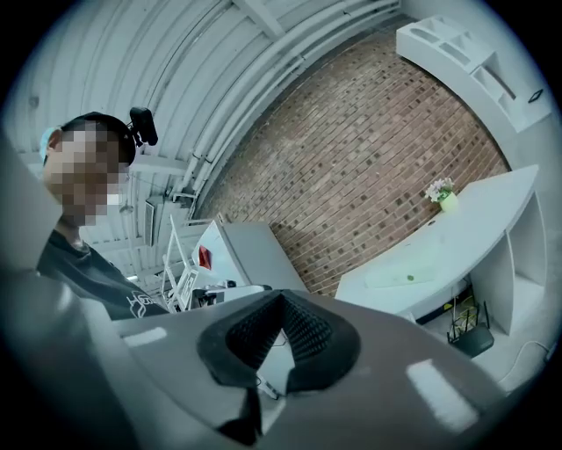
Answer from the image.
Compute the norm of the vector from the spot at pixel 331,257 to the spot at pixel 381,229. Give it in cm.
43.6 cm
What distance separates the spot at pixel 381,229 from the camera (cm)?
81.6 cm
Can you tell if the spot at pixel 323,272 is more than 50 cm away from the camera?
yep
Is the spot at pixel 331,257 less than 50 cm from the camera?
nope
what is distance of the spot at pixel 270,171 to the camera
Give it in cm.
126.4 cm
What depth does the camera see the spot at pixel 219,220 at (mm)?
1614 mm
